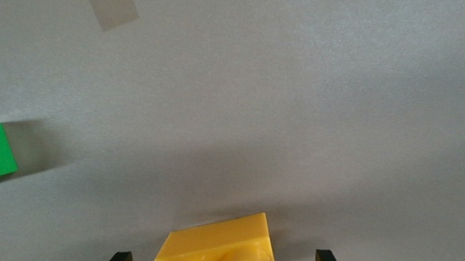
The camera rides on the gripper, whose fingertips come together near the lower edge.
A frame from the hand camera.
What's the tool-frame vertical offset between the gripper's line and the green brick? Reply in plain English.
0.050 m up.
Side offset from my fingertips to the green brick? Reply in plain English.
Estimate: 0.133 m left.
How far forward of the tool tip is the green brick, along the tool axis? Reply in plain English.
Looks like 0.019 m.
